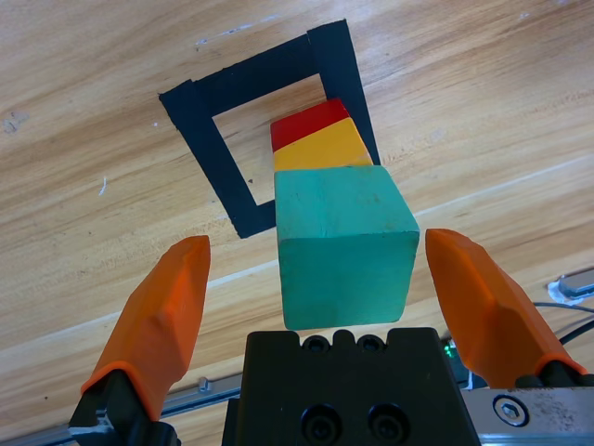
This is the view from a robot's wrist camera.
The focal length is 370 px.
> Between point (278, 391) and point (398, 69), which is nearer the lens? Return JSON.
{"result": "point (278, 391)"}
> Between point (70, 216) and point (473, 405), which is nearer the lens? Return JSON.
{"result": "point (473, 405)"}
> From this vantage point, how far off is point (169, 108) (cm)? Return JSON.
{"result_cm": 19.5}
